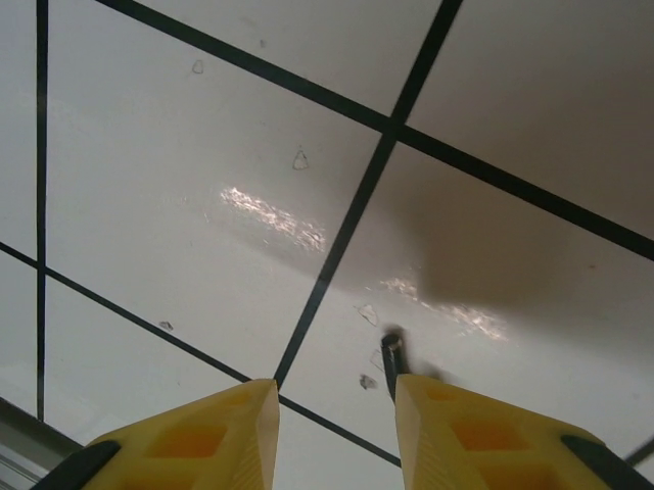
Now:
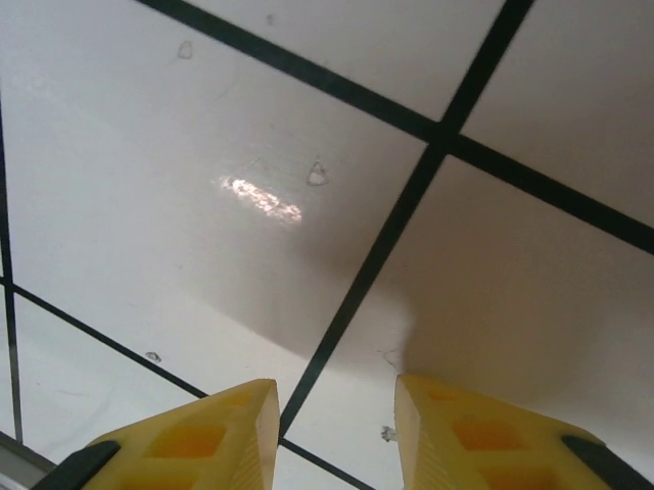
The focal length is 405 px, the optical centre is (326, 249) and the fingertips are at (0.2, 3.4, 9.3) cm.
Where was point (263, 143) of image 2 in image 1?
[257, 138]
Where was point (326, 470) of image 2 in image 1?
[315, 421]
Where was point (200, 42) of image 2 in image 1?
[209, 61]
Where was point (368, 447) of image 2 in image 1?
[349, 396]
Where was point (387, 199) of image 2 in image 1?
[354, 178]
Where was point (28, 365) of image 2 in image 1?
[54, 343]
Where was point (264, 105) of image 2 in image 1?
[258, 108]
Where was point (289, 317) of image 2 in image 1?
[281, 282]
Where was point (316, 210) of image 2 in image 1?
[300, 190]
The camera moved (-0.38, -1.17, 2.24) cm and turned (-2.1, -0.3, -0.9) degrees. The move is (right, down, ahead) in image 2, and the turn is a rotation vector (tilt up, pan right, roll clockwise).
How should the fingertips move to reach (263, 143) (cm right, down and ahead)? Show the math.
Same point in image 1: (257, 138)
Lens distortion: small
Without the rotation = (257, 138) rotated by (2.1, 0.3, 0.9) degrees = (260, 121)
Shift in y = 121 - 143 = -22 px
Pixels from centre = 121 - 249 = -128 px
Depth = (focal length × move down - pixels from centre × move ahead) / shift = (405 × (-1.17) - (-128) × 2.24) / (-22) = (-473.85 - (-286.72)) / (-22) = -187.13 / (-22) = 8.5 cm
Right of the camera = (x - centre x) × depth / focal length = (263 - 326) × 8.5 / 405 = -1.3 cm
Down from the camera = (y - centre y) × depth / focal length = (143 - 249) × 8.5 / 405 = -2.2 cm
From the fingertips = (right, down, depth) - fingertips = (-1.3, -2.2, 8.5) - (0.2, 3.4, 9.3) = (-1.5, -5.6, -0.8) cm
Between the fingers? no
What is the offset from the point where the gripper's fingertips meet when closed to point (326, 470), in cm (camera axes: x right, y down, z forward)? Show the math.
Same point in image 1: (315, 421)
Lens distortion: small
Without the rotation = (315, 421) rotated by (2.1, 0.3, 0.9) degrees = (315, 404)
Shift in y = 404 - 470 = -66 px
Pixels from centre = 404 - 249 = 155 px
Depth = (focal length × move down - pixels from centre × move ahead) / shift = (405 × (-1.17) - 155 × 2.24) / (-66) = (-473.85 - 347.2) / (-66) = -821.05 / (-66) = 12.4 cm
Right of the camera = (x - centre x) × depth / focal length = (326 - 326) × 12.4 / 405 = 0.0 cm
Down from the camera = (y - centre y) × depth / focal length = (470 - 249) × 12.4 / 405 = 6.8 cm
From the fingertips = (right, down, depth) - fingertips = (0.0, 6.8, 12.4) - (0.2, 3.4, 9.3) = (-0.2, 3.4, 3.1) cm
Between the fingers? no
